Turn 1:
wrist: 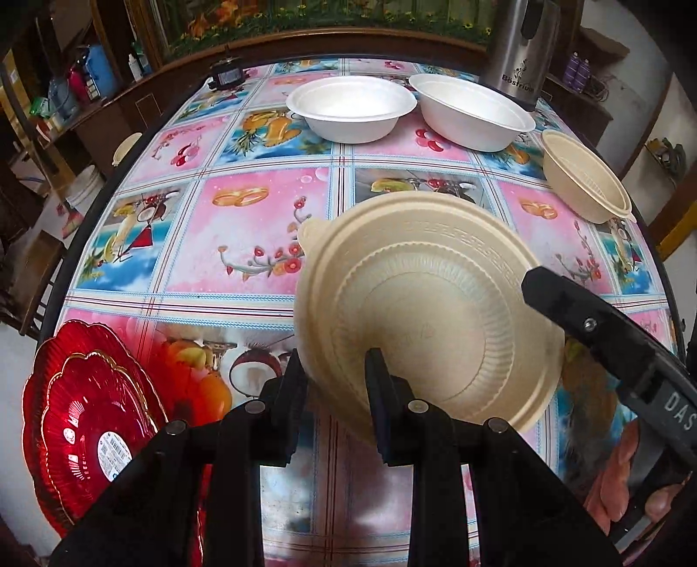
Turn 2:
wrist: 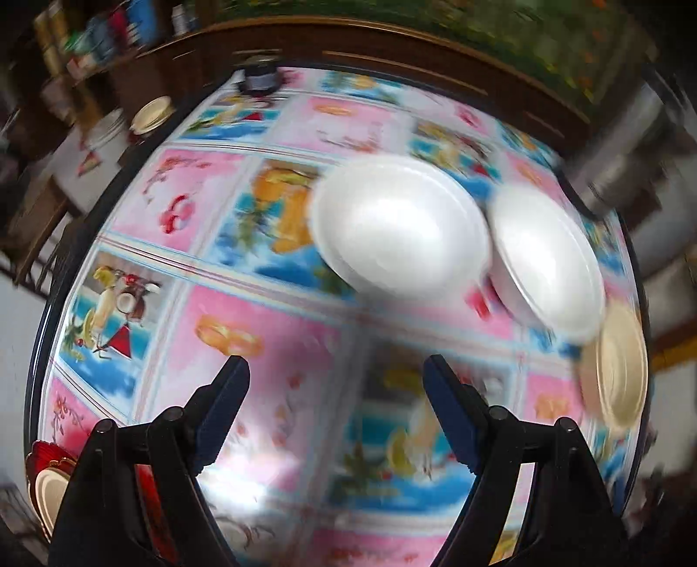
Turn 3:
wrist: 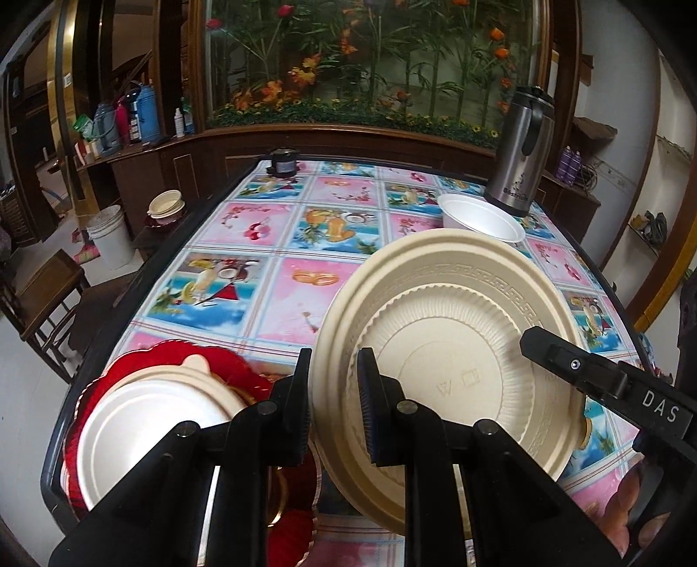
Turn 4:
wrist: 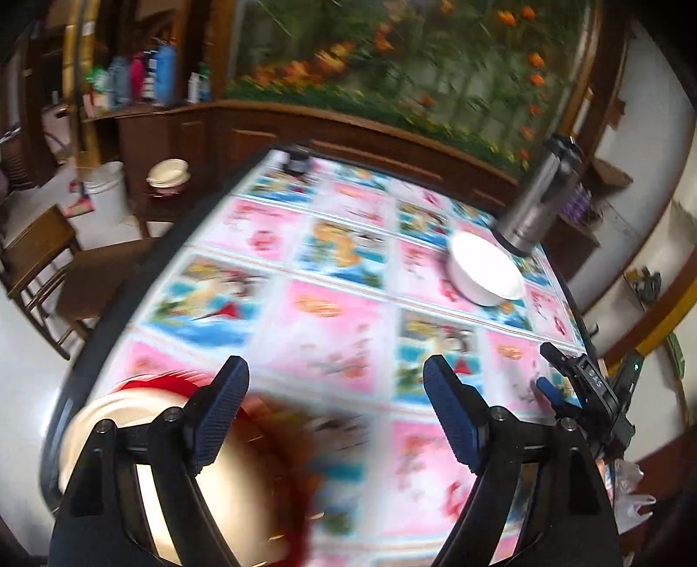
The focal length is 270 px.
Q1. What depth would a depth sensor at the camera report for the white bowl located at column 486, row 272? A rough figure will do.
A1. 0.42 m

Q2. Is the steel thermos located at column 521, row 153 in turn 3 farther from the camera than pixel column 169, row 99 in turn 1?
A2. no

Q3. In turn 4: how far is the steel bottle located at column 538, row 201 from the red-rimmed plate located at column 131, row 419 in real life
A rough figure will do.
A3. 0.71 m

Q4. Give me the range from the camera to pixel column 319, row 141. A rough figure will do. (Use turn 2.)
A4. 0.27 m

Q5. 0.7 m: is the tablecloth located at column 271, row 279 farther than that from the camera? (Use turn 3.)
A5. no

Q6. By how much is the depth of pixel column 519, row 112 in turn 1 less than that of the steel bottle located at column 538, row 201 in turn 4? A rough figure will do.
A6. 0.21 m

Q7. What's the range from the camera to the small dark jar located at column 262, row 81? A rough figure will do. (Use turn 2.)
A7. 0.29 m

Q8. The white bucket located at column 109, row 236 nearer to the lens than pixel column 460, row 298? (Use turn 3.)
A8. no

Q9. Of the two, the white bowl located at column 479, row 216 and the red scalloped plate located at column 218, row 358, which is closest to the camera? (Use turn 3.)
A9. the red scalloped plate

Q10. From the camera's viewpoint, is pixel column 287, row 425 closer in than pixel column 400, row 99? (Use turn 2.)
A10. yes

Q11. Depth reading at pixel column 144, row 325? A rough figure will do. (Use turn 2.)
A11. 0.18 m

